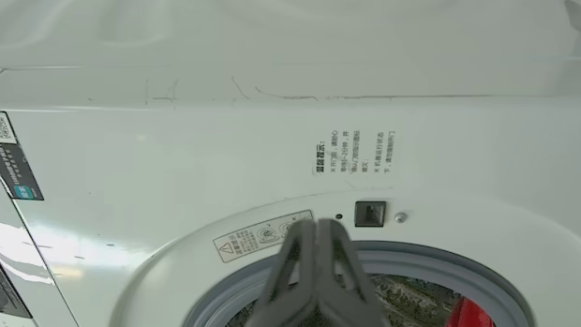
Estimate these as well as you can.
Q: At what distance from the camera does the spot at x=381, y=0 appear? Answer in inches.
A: 17.0 inches
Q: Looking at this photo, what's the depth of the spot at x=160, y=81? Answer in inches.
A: 11.4 inches
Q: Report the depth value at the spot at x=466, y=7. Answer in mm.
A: 407 millimetres
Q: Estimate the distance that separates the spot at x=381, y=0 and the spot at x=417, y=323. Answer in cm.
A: 42.4 centimetres
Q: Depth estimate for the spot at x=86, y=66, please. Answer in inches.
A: 12.4 inches
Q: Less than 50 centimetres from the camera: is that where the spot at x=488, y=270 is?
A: yes
